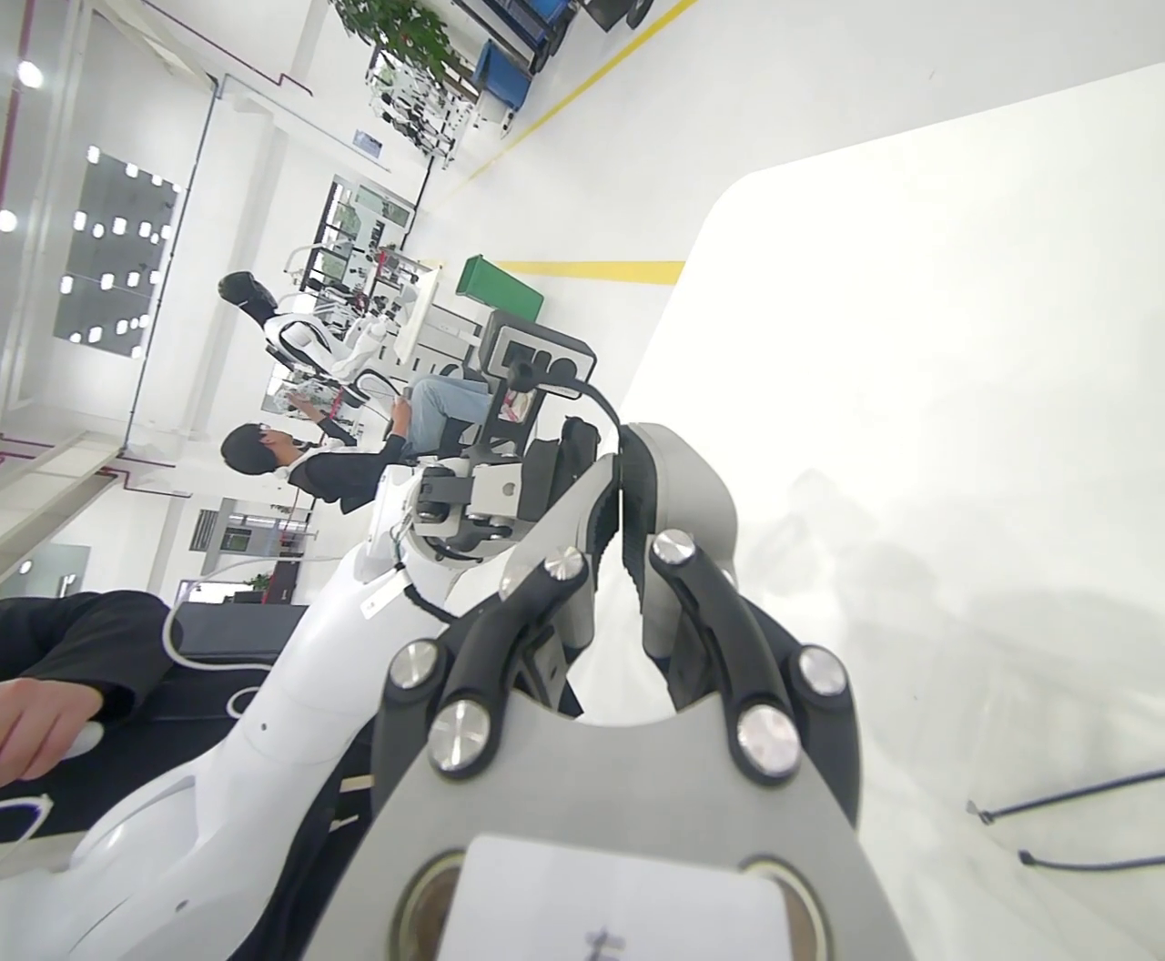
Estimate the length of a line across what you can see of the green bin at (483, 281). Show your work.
Real size ≈ 48.5 cm
Edges: (462, 272), (542, 302)
Size in the image = sqrt((542 - 462)^2 + (302 - 272)^2) = 85 px
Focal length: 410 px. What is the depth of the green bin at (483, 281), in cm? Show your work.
Depth = focal length * real size / size in the image = 410 * 48.5 / 85 = 233.9 cm
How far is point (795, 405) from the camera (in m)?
0.33
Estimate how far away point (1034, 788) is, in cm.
18.4
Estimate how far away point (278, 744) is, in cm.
28.6
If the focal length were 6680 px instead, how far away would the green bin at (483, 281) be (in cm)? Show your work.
Depth = focal length * real size / size in the image = 6680 * 48.5 / 85 = 3811.5 cm
